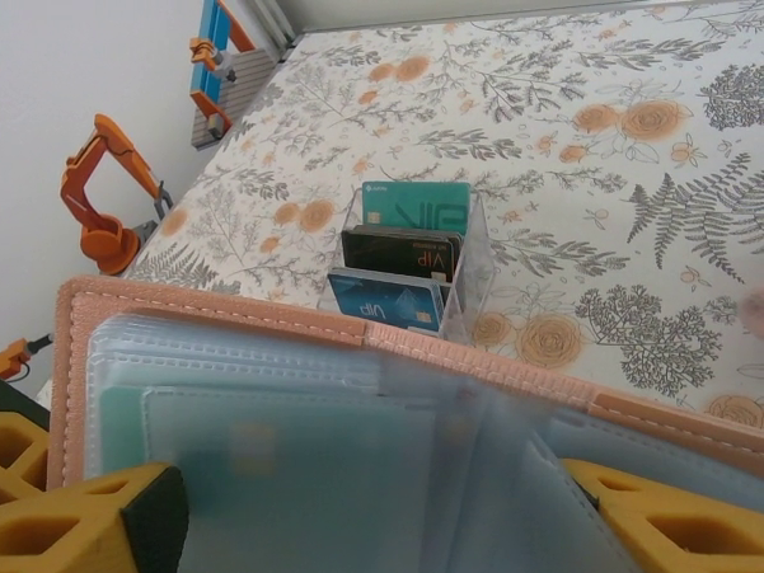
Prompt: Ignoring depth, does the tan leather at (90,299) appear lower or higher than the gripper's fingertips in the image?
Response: higher

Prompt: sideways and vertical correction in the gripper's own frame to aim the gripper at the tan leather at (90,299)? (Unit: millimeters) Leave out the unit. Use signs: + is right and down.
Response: [-50, -32]

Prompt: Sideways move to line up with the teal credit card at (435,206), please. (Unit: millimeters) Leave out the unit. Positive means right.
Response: +53

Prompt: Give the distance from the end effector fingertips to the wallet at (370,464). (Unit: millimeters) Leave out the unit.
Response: 5

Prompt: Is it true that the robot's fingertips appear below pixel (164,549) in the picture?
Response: no

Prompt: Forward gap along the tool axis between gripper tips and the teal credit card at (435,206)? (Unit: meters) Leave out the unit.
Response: 0.273

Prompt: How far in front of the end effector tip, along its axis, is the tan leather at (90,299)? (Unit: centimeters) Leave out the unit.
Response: 1.3

